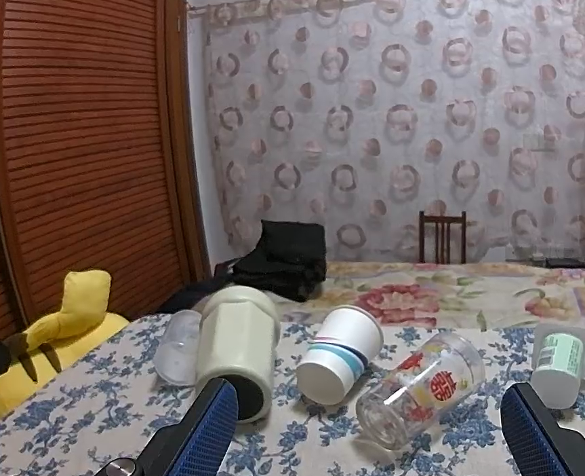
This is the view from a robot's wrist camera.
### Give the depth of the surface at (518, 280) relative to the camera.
approximately 122 centimeters

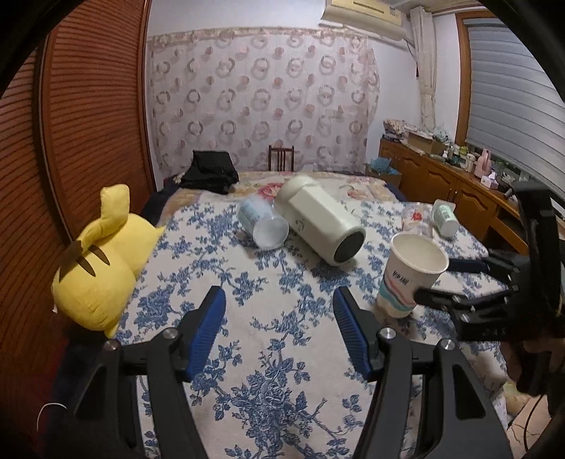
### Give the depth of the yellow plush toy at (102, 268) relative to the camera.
approximately 39 centimeters

